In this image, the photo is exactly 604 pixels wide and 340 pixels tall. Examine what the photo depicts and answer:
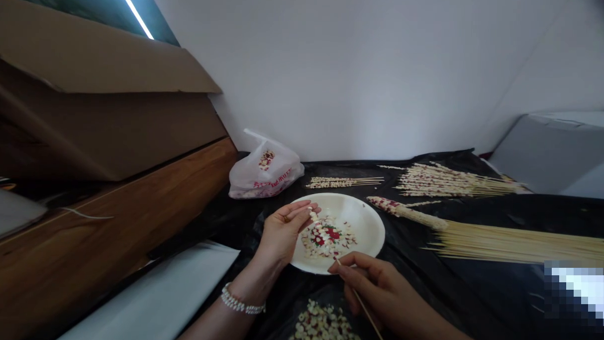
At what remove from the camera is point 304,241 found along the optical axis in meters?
0.335

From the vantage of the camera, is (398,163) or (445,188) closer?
(445,188)

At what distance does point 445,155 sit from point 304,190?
0.548 m

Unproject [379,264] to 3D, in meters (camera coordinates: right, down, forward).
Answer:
(0.098, 0.156, 0.188)

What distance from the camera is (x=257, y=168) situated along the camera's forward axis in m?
0.421

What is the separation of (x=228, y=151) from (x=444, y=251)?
2.342ft

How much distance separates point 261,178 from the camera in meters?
0.431

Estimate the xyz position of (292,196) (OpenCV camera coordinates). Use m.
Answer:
(-0.031, 0.115, 0.503)

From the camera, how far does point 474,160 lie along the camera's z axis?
47.6 centimetres

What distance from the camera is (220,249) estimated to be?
338mm

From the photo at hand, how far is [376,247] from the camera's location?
9.98 inches

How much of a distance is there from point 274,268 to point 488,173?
2.202 feet

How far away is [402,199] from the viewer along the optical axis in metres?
0.412

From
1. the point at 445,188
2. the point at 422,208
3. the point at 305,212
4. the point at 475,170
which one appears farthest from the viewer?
the point at 475,170

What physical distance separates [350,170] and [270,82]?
1.790 feet

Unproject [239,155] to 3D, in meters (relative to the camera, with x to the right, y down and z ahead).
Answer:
(-0.267, -0.082, 0.689)

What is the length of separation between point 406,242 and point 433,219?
0.287 feet

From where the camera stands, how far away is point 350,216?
1.249 ft

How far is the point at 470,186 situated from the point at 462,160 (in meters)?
0.181

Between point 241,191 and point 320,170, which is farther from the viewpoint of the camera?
point 320,170

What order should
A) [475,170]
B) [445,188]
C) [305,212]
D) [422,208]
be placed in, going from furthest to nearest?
[475,170]
[445,188]
[422,208]
[305,212]

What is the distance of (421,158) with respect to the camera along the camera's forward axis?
570 millimetres

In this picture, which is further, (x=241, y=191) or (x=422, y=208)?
(x=241, y=191)
